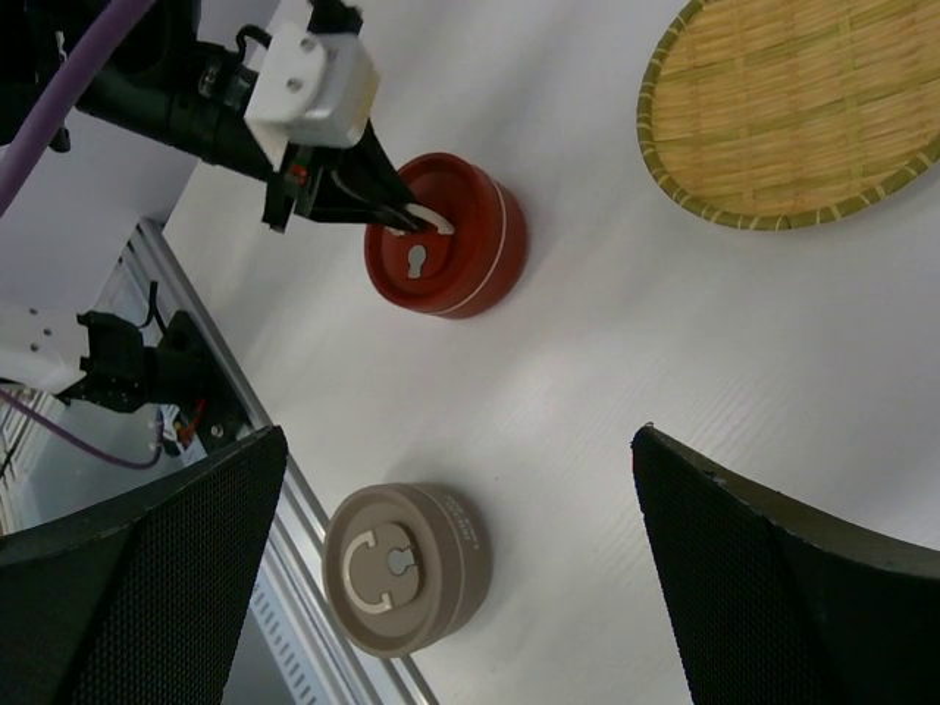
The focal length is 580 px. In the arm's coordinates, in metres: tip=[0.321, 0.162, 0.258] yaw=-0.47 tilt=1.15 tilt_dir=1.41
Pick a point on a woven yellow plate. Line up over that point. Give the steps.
Woven yellow plate: pixel (787, 113)
Spot straight below the gripper: (684, 453)
Gap right in the image ≈ 0.075 m
Gap up in the image ≈ 0.195 m
Image right, in the arm's axes = (cos(yaw), sin(yaw)) = (cos(-0.47), sin(-0.47)) = (0.892, -0.453)
Image up, in the arm's axes = (-sin(yaw), cos(yaw)) = (0.453, 0.892)
Move = gap right × image right + gap up × image up = 0.075 × (0.892, -0.453) + 0.195 × (0.453, 0.892) = (0.155, 0.140) m
New position = tip + move = (0.321, 0.162) + (0.155, 0.140) = (0.476, 0.302) m
Distance to move = √(0.155² + 0.140²) = 0.209 m
Lined up already (within 0.02 m)? 0.209 ≥ 0.02, so no
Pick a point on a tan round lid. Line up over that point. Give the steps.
Tan round lid: pixel (406, 557)
Spot straight below the gripper: (684, 453)
Gap right in the image ≈ -0.171 m
Gap up in the image ≈ -0.070 m
Image right, in the arm's axes = (cos(yaw), sin(yaw)) = (cos(-0.47), sin(-0.47)) = (0.892, -0.453)
Image up, in the arm's axes = (-sin(yaw), cos(yaw)) = (0.453, 0.892)
Move = gap right × image right + gap up × image up = -0.171 × (0.892, -0.453) + (-0.070) × (0.453, 0.892) = (-0.184, 0.015) m
New position = tip + move = (0.321, 0.162) + (-0.184, 0.015) = (0.137, 0.177) m
Distance to move = √((-0.184)² + 0.015²) = 0.185 m
Lined up already (within 0.02 m)? 0.185 ≥ 0.02, so no
